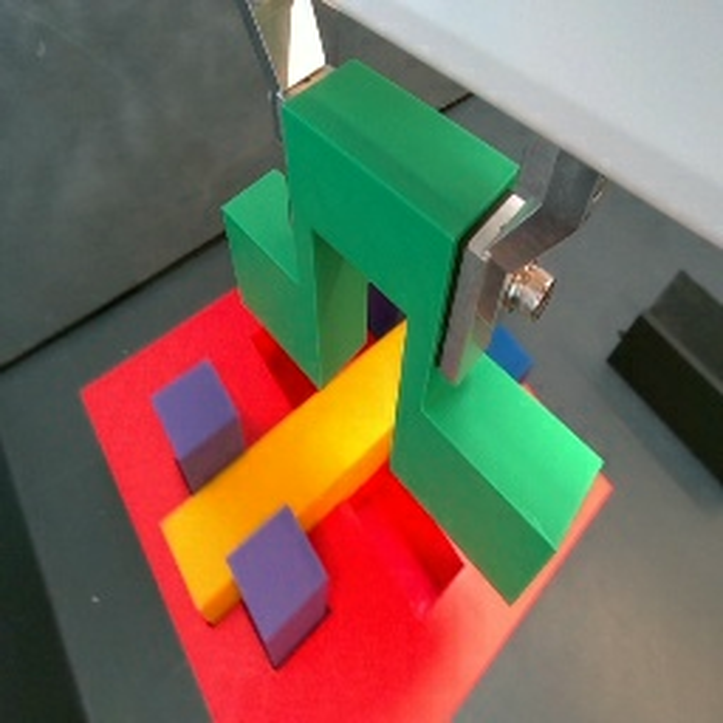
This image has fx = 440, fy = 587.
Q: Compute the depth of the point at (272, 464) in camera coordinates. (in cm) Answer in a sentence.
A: The range from the camera to the point at (272, 464) is 22.5 cm.
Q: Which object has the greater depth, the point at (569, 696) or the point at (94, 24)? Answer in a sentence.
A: Ranking the point at (569, 696) and the point at (94, 24) by depth, the farther comes out as the point at (94, 24).
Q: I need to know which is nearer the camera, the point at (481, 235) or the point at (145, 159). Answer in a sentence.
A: Comparing how far the point at (481, 235) and the point at (145, 159) are from the camera, the nearer is the point at (481, 235).
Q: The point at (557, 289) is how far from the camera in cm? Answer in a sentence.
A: From the viewpoint of this photo, the point at (557, 289) is 40.7 cm away.
